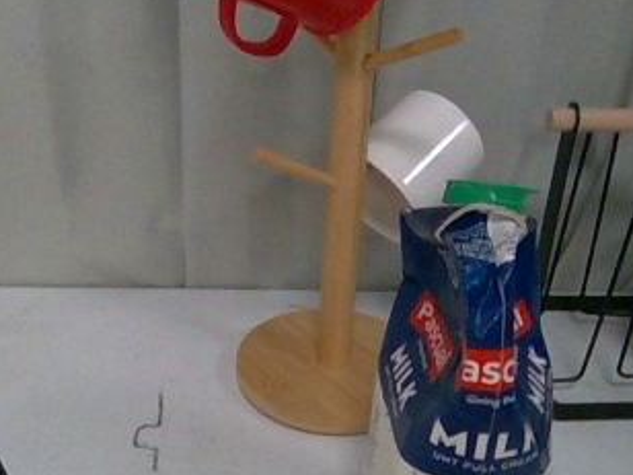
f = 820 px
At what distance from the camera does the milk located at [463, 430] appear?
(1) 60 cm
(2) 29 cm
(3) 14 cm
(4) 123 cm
2

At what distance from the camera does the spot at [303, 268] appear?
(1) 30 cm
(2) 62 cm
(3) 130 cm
2

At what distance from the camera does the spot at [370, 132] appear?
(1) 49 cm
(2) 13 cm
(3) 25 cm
1

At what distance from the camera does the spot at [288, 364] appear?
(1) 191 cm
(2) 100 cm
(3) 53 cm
3

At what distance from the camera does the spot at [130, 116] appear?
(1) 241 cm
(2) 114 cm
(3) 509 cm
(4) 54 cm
4

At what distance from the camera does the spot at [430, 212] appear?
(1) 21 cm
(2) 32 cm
2

